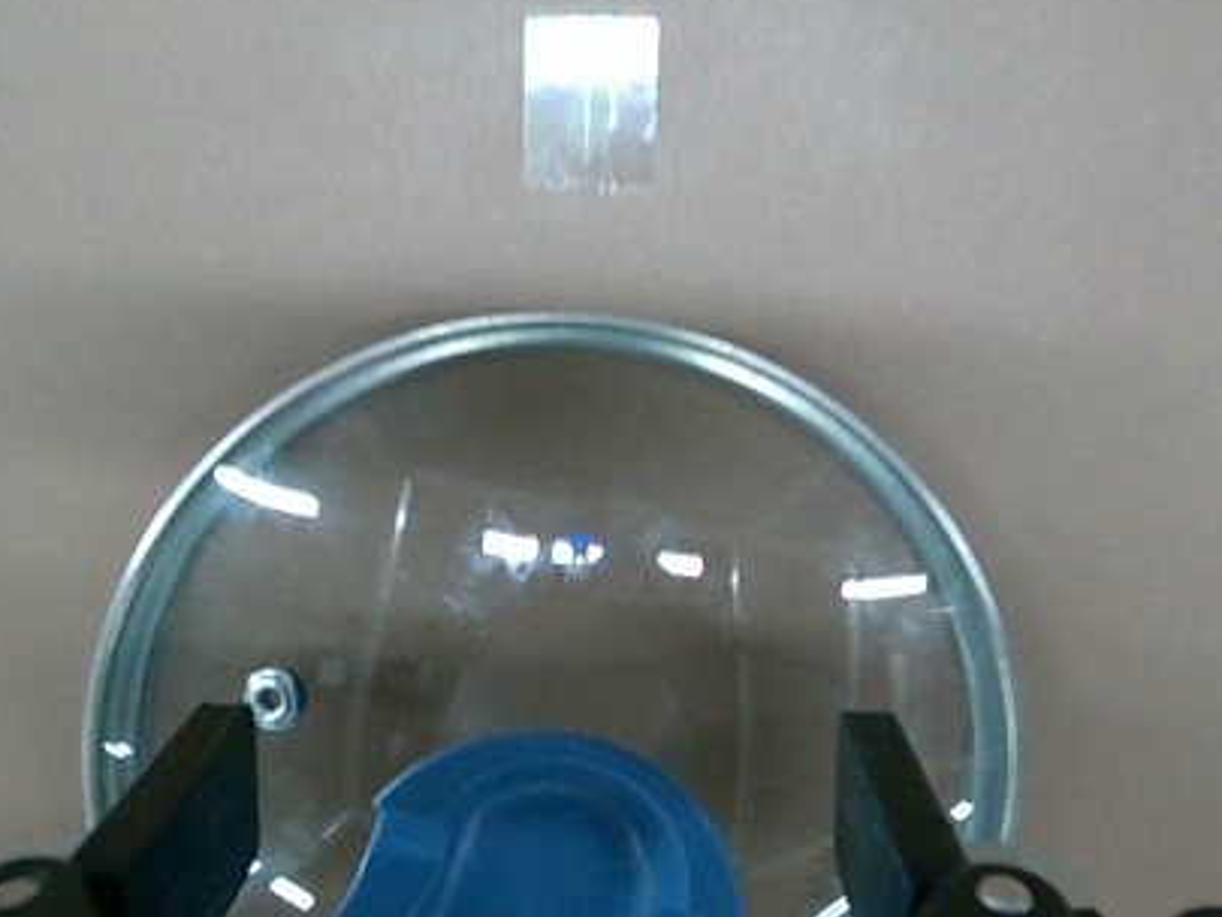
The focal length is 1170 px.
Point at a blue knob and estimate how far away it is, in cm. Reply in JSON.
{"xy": [535, 885], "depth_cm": 17.0}
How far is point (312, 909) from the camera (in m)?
0.22
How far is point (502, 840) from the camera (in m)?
0.17
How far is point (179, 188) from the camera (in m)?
0.21
